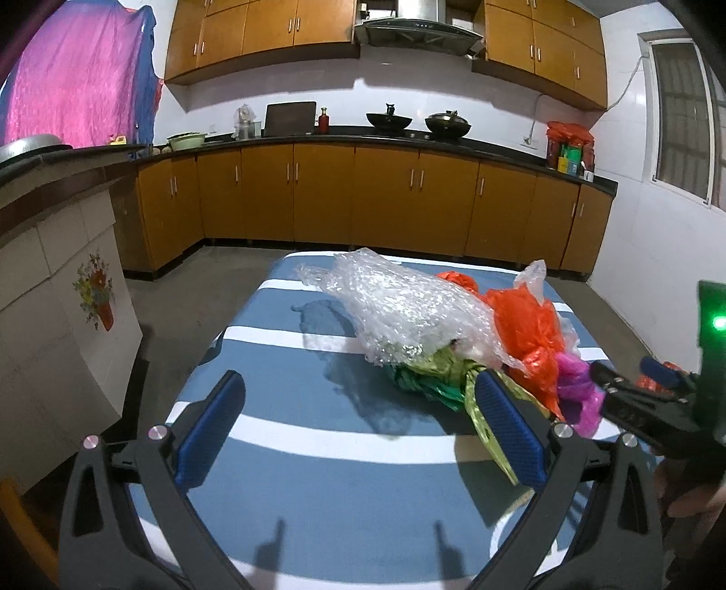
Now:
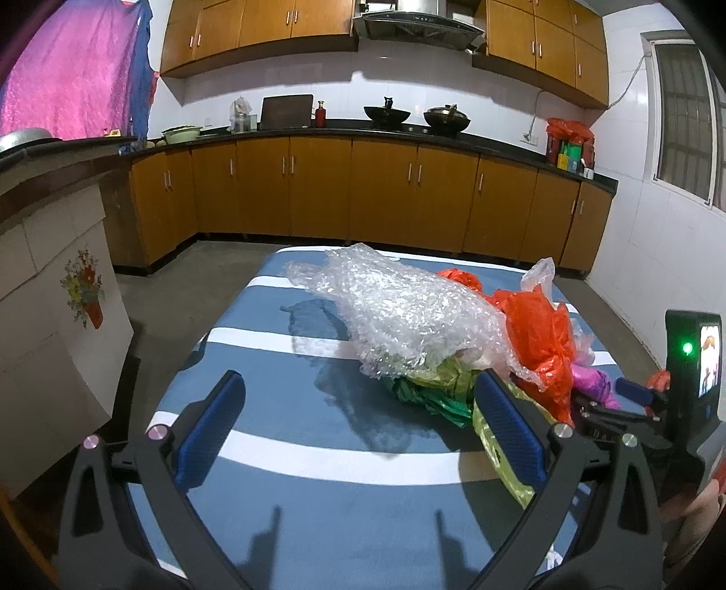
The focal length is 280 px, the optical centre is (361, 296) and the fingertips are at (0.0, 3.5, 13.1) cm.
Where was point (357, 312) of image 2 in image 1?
[362, 307]
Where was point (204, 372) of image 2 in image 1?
[218, 368]
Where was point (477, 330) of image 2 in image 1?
[467, 323]
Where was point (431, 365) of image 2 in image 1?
[427, 355]
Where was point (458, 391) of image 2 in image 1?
[452, 378]
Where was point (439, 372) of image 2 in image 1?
[435, 361]
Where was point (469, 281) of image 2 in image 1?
[465, 282]
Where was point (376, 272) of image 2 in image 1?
[379, 273]
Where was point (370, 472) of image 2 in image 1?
[374, 452]
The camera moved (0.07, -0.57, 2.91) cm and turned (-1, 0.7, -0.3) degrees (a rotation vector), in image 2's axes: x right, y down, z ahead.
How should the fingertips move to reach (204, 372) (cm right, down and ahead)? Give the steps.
Match in image 1: (218, 368)
Lens distortion: too large to triangulate
Estimated depth ≈ 23.8 cm
Right of the camera ≈ -15.6 cm
Down from the camera ≈ 7.5 cm
From the fingertips = (right, down, depth) - fingertips = (-15.6, 7.5, 23.8) - (0.0, 3.5, 13.1) = (-15.6, 4.0, 10.7) cm
Would closing now pinch that exact spot? no
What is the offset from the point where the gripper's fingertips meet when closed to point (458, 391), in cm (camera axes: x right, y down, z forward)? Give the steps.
Match in image 1: (452, 378)
Lens distortion: too large to triangulate
Estimated depth ≈ 19.2 cm
Right of the camera ≈ 7.2 cm
Down from the camera ≈ 7.1 cm
From the fingertips = (right, down, depth) - fingertips = (7.2, 7.1, 19.2) - (0.0, 3.5, 13.1) = (7.2, 3.6, 6.1) cm
Would closing now pinch that exact spot? no
